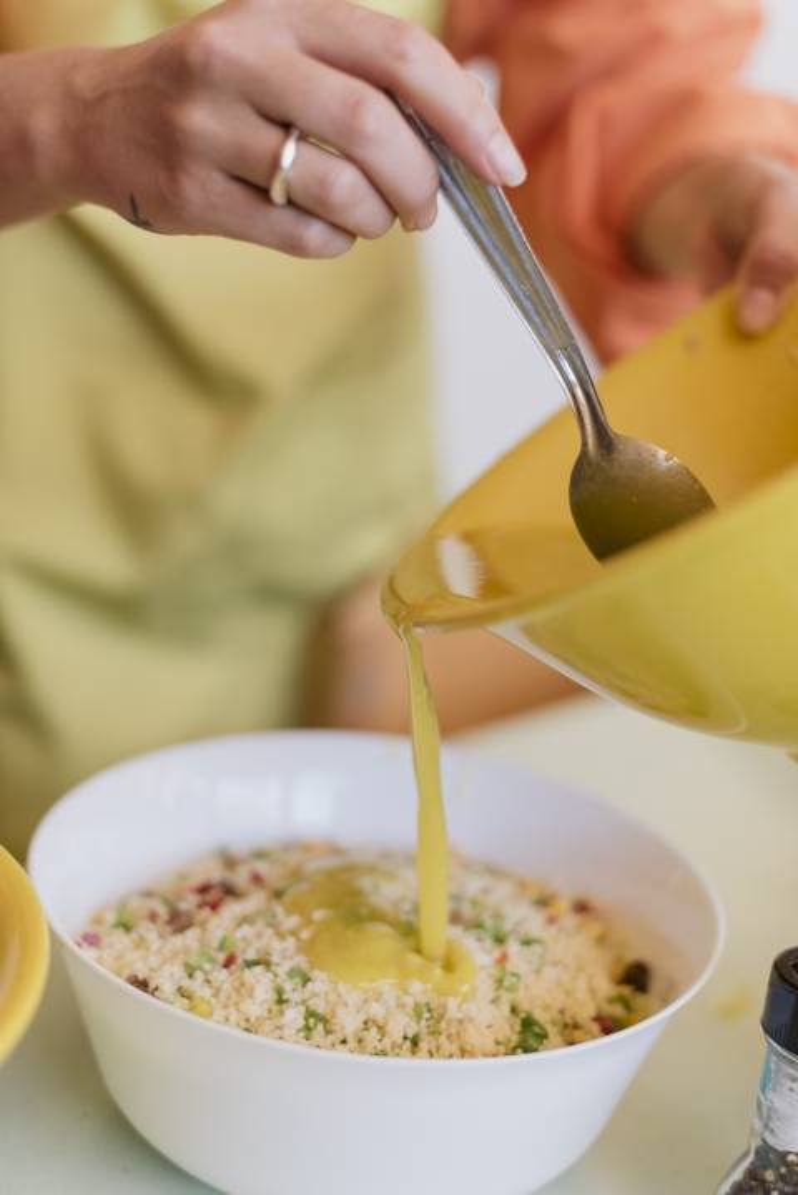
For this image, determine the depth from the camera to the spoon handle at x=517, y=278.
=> Roughly 657mm
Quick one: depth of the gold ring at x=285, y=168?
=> Roughly 619mm
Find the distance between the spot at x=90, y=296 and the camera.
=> Roughly 911mm
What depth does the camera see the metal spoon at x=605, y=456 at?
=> Roughly 709mm
